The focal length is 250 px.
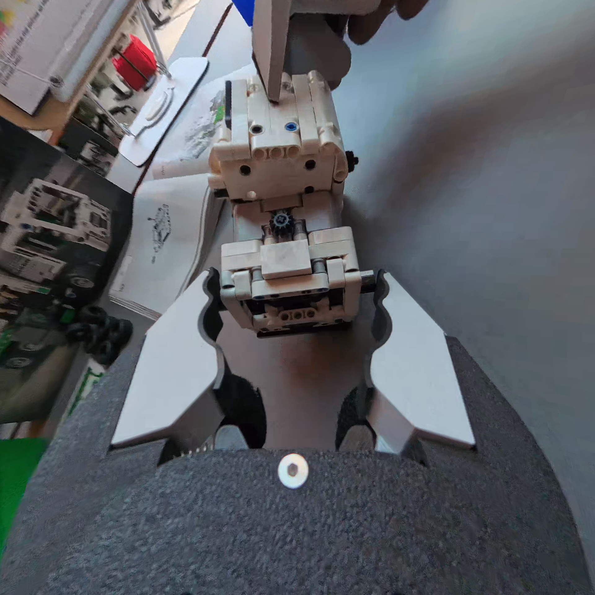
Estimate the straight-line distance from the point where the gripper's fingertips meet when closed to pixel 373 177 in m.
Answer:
0.117

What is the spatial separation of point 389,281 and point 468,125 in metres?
0.150

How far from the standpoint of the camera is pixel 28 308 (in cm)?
32.1

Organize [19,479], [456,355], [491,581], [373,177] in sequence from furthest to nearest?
[19,479]
[373,177]
[456,355]
[491,581]

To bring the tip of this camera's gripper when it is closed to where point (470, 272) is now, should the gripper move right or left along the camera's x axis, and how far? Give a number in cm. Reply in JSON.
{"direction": "right", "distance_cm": 10.5}

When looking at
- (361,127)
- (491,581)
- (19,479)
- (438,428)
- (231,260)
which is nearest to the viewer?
(491,581)

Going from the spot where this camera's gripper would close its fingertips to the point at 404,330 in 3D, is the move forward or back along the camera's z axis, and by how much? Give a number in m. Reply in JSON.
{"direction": "back", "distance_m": 0.061}

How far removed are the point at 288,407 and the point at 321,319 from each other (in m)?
0.080

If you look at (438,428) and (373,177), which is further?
(373,177)

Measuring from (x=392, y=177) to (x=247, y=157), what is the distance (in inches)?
4.97

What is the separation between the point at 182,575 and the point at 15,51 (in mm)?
548

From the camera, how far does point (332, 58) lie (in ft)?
0.530

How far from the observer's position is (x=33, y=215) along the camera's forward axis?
309mm

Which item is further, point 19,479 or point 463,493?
point 19,479

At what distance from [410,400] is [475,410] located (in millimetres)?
16

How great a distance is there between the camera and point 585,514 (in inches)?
4.11

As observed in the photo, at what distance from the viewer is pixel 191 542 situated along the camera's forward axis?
0.041m

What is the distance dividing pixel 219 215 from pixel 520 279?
278 millimetres

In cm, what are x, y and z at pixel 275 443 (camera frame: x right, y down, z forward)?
(-1.6, 10.6, 18.1)

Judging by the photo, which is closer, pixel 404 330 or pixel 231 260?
pixel 404 330

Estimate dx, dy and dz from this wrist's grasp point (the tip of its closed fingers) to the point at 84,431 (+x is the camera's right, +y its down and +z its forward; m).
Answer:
(-0.051, 0.047, -0.093)

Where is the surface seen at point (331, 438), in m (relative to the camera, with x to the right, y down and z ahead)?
(0.022, 0.092, 0.163)

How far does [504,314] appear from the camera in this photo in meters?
0.137

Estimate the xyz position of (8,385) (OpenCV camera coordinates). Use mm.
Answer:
(-371, 113, 321)

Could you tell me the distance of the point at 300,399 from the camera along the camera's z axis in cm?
18.1

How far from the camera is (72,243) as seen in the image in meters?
0.343

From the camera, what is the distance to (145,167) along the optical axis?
1.459 ft
